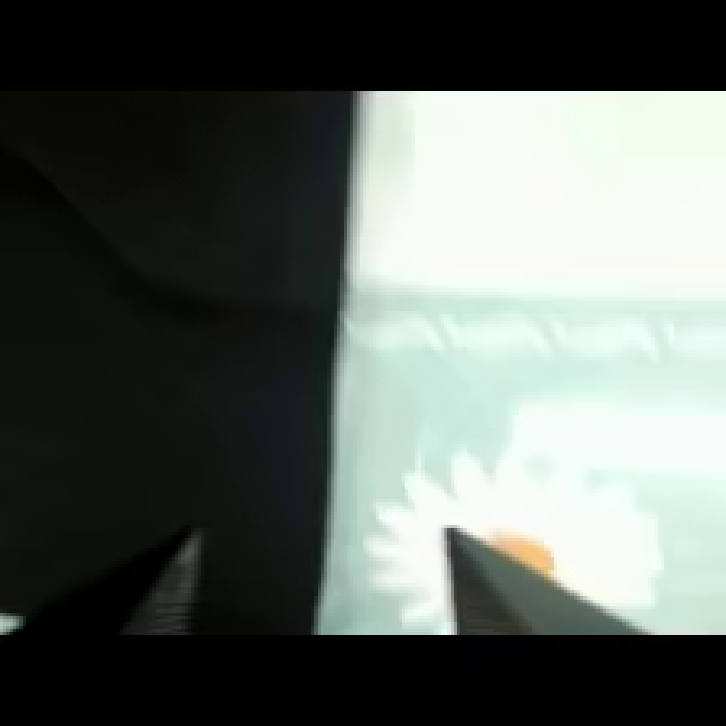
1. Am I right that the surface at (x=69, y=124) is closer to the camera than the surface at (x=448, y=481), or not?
yes
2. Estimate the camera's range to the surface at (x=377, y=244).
25.1 centimeters
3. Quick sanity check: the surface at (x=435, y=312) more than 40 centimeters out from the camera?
no
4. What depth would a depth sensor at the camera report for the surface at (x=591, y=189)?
23.1 centimeters
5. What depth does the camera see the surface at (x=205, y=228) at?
25.6 centimeters
